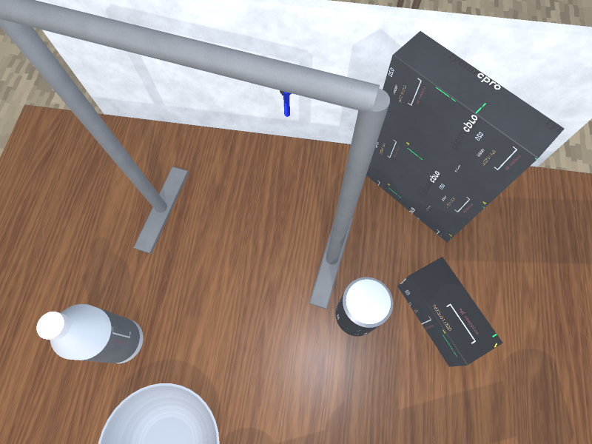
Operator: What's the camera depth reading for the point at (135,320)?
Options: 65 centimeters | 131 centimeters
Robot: 65 centimeters
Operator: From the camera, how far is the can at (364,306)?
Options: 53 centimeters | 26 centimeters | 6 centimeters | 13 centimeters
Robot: 53 centimeters
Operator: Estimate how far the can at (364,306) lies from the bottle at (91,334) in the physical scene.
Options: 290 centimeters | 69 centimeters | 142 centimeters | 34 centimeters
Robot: 34 centimeters
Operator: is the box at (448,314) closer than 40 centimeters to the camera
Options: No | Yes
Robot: No
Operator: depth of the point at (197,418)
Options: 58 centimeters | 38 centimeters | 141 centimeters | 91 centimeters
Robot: 58 centimeters
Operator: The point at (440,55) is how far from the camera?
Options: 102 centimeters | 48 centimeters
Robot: 48 centimeters
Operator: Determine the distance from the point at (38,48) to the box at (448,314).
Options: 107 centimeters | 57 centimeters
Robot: 57 centimeters
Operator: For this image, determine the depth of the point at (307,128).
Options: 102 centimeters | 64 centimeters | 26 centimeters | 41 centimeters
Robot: 102 centimeters
